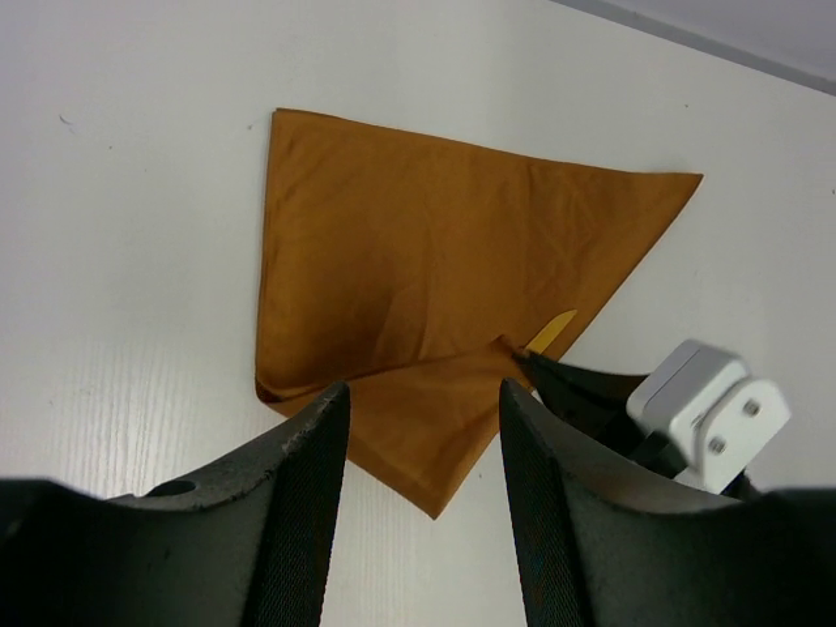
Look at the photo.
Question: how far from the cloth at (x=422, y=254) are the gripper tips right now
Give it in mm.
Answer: 322

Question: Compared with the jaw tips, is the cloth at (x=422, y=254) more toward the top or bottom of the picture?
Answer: top

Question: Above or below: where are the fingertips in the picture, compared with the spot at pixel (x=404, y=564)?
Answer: above

